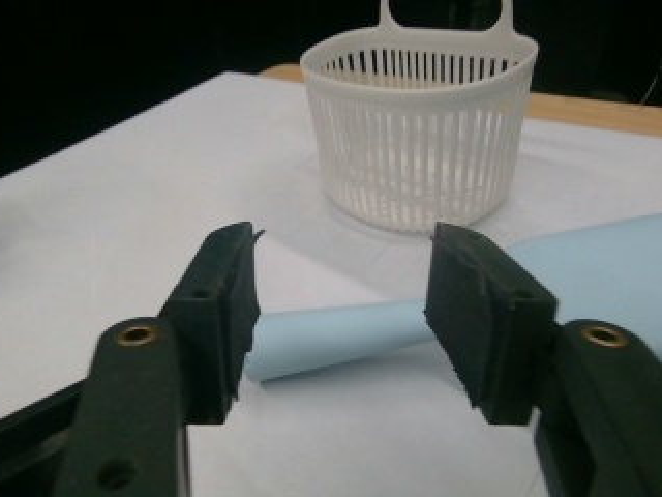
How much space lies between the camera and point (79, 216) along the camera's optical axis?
355 mm

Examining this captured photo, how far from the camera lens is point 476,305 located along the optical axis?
8.3cm

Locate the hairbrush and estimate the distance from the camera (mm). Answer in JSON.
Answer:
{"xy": [615, 272], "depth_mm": 181}

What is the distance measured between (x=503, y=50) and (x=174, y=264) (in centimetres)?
23.7

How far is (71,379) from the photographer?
225mm

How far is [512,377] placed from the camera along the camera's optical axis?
0.077 metres

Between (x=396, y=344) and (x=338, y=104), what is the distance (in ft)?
0.433

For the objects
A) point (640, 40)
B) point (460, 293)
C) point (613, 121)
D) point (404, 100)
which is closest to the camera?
point (460, 293)

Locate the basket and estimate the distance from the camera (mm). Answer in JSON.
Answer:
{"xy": [418, 133], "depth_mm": 229}

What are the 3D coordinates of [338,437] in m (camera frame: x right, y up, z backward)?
(0.003, -0.078, -0.185)

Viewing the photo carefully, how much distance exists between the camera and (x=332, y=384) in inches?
8.07

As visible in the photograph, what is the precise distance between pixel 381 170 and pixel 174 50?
74.0 centimetres

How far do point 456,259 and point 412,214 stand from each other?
0.177m

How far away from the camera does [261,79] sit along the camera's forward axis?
1.841ft

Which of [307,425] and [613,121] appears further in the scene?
[613,121]

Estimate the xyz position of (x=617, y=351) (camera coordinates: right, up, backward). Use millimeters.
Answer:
(41, -15, -67)

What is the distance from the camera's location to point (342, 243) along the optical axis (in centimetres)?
28.4

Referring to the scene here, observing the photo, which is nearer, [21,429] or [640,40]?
[21,429]

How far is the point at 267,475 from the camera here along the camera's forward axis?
176 millimetres
